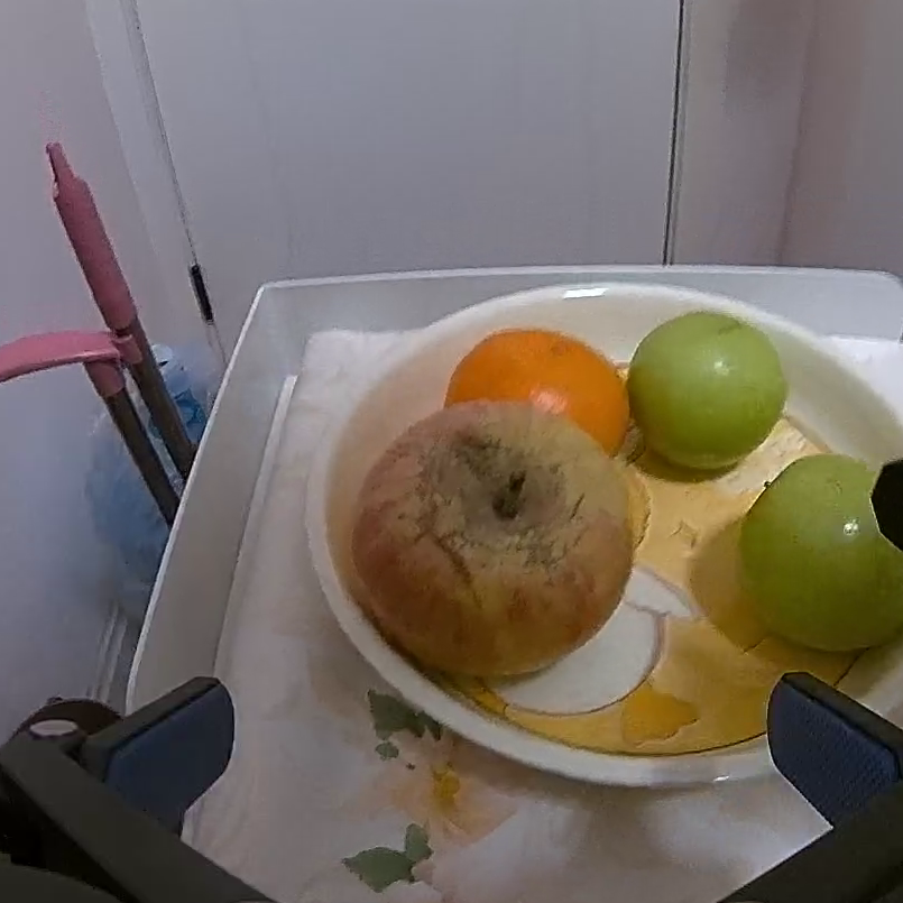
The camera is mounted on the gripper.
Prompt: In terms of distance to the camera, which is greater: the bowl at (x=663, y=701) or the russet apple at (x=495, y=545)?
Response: bowl

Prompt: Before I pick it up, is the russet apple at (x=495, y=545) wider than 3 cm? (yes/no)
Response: Yes

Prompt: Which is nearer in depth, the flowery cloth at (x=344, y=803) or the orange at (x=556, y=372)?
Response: flowery cloth

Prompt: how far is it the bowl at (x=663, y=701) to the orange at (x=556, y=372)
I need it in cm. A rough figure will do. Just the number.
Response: 10

